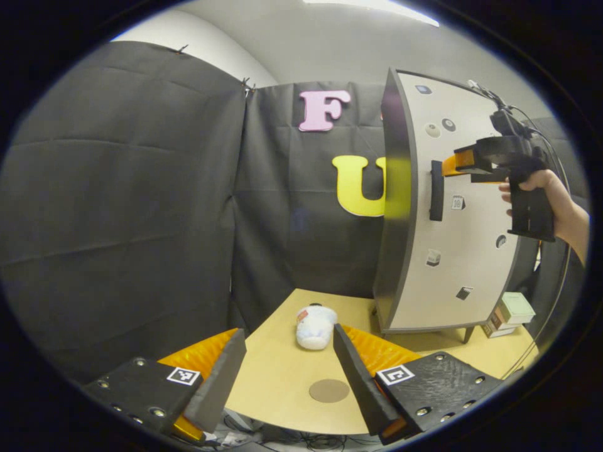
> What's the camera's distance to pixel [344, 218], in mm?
approx. 903 mm
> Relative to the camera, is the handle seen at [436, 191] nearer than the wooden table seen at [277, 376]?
yes
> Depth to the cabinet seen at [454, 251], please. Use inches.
approx. 14 in
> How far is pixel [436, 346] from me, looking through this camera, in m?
approx. 0.46 m
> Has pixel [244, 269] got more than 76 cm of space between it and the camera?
yes
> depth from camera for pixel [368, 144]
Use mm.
approx. 880 mm
